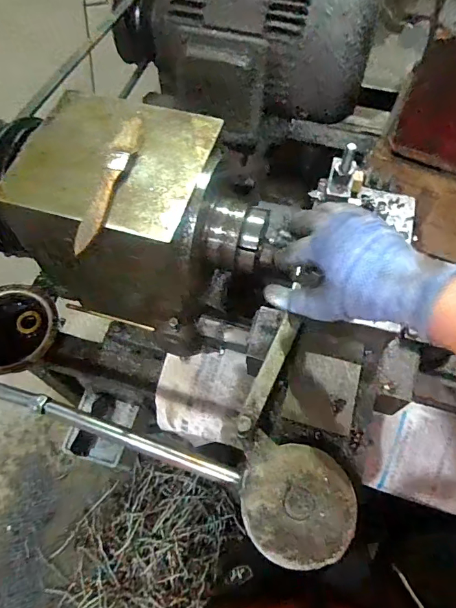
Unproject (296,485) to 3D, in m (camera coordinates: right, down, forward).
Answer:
(0.062, 0.163, 0.386)

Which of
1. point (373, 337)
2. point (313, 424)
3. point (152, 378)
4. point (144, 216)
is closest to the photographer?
point (144, 216)

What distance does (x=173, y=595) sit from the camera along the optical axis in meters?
1.055

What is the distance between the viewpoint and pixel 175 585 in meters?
1.060

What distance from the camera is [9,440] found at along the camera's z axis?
1.302m

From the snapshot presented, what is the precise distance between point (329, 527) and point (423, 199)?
0.450 metres

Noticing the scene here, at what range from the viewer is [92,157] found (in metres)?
0.418

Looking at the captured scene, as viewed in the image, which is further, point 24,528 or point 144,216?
point 24,528

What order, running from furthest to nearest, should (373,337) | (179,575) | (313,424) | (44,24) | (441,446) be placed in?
(44,24)
(179,575)
(441,446)
(373,337)
(313,424)

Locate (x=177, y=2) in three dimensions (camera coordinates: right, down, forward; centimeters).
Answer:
(-6.8, -40.8, 58.0)

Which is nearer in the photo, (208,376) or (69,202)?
(69,202)

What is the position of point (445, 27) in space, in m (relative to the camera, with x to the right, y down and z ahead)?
(0.223, -0.283, 0.438)

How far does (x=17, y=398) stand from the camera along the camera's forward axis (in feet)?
1.479

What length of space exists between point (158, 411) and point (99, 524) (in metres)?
0.747

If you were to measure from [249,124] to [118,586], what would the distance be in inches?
44.20

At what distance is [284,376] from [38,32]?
2.097 meters

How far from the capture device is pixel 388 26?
1.017 meters

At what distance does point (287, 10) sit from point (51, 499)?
1275 mm

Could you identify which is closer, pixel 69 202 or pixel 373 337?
pixel 69 202

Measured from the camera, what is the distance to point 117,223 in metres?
0.365

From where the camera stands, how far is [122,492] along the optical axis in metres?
1.194

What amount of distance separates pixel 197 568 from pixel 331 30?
1147mm

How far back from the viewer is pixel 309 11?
1.804 ft
